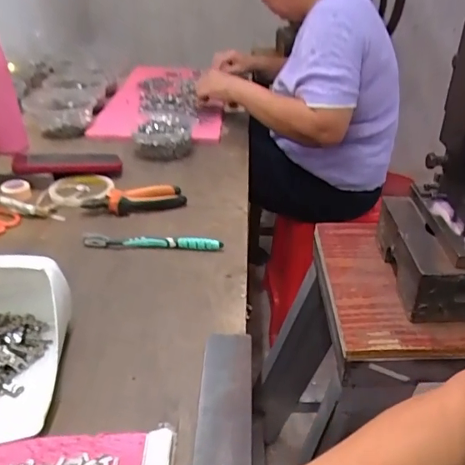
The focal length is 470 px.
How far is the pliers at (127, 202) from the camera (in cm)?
74.6
